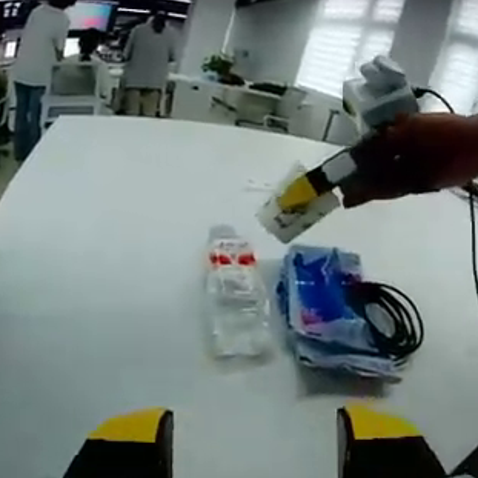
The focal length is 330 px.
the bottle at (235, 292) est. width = 2.3 inches
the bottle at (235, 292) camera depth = 11.9 inches
